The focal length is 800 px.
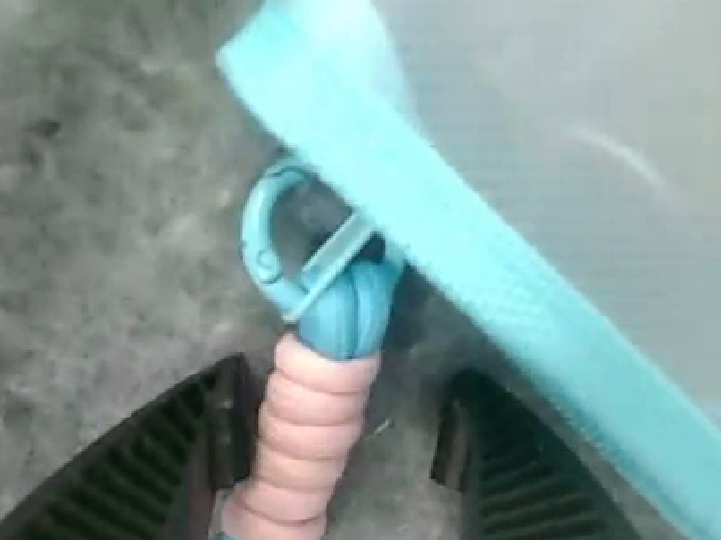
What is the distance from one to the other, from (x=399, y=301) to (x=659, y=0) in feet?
0.171

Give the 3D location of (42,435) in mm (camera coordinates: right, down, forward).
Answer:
(-48, 25, 120)

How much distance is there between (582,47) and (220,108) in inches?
1.90

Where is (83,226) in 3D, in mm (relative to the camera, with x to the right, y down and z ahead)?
(-39, -6, 111)

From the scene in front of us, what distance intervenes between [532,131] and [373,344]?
0.036 m

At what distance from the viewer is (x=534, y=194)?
0.112 meters

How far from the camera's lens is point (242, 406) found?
111mm

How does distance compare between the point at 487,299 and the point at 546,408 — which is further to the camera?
the point at 546,408

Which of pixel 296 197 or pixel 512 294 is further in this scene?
pixel 296 197

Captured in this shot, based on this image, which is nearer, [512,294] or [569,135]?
[512,294]

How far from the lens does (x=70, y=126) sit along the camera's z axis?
0.107 meters

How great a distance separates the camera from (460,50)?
10.6 cm

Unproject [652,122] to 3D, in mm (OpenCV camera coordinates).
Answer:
(39, -20, 110)

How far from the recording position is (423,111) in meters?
0.108

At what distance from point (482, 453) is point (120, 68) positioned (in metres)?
0.069

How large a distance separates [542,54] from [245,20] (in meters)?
0.039

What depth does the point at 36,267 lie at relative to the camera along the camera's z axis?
112 mm

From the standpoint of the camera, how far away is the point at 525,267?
8.8cm

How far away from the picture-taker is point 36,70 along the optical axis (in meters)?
0.104

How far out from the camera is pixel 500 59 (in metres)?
0.107
